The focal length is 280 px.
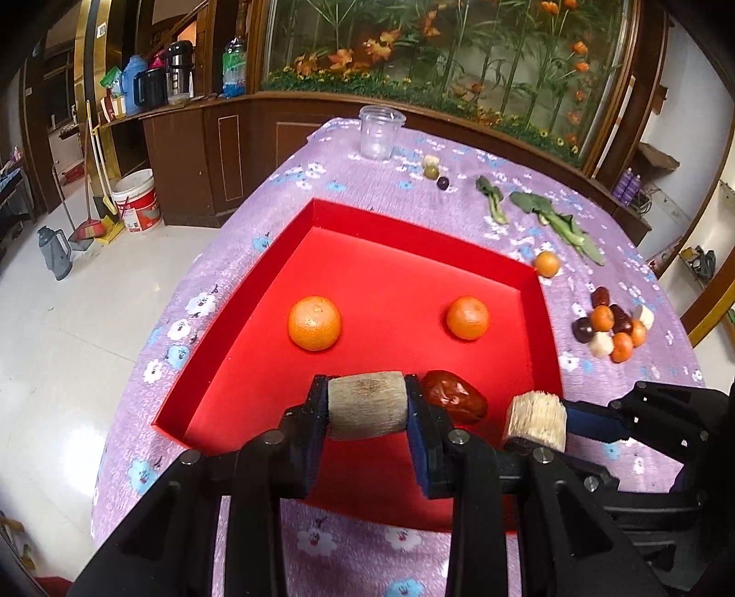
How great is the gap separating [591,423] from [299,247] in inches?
10.28

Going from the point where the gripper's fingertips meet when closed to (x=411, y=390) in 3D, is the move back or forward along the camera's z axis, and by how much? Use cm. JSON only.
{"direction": "back", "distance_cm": 2.5}

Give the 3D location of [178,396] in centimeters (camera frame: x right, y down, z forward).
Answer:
(-10.3, 4.8, 12.4)

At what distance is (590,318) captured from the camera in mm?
258

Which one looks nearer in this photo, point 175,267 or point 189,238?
point 175,267

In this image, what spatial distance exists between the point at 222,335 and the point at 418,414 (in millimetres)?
133

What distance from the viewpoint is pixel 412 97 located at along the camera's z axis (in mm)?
1033

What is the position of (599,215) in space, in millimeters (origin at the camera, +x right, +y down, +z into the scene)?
(668, -271, 571)

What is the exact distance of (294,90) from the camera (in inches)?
39.28

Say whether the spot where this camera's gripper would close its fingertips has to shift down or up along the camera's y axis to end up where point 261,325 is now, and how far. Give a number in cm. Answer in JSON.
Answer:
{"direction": "up", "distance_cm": 2.3}

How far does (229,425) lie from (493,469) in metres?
0.144

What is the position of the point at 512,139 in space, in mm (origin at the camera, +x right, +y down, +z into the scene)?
(711, -827, 1059)

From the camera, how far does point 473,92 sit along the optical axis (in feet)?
3.206

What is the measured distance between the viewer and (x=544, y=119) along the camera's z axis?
1000 millimetres

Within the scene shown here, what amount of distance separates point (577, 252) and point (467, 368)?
35.3 cm

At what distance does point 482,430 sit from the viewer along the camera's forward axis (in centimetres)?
16.7

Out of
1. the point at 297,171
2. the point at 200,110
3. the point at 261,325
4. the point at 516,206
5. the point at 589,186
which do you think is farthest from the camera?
the point at 589,186

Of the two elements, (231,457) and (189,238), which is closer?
(231,457)

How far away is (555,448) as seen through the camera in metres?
0.095

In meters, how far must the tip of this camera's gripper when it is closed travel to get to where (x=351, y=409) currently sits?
0.033

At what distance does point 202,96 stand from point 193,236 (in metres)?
0.786

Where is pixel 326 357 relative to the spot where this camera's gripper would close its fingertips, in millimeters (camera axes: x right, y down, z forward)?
(-27, -2, 55)

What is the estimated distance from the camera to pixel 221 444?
0.443ft

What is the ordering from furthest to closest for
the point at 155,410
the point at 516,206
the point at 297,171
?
1. the point at 516,206
2. the point at 297,171
3. the point at 155,410

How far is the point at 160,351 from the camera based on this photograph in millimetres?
152

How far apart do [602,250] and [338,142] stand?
22.33 inches

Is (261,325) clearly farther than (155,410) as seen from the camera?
Yes
